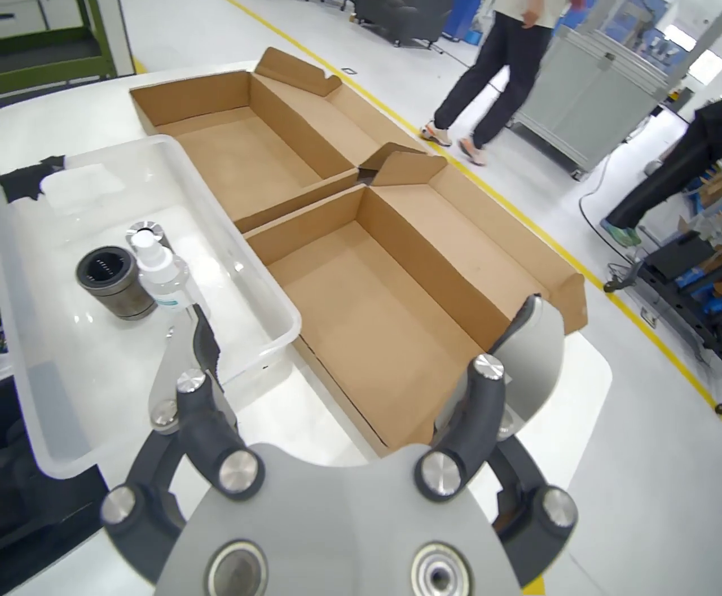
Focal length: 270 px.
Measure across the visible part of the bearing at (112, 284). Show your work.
Physical span ≈ 7.9 cm
Endpoints: (96, 249), (129, 319)
Span in the image = √((129 - 96)² + (319 - 249)²) = 77 px
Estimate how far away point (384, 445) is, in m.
0.25
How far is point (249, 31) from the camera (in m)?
2.08
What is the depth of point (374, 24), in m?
2.94
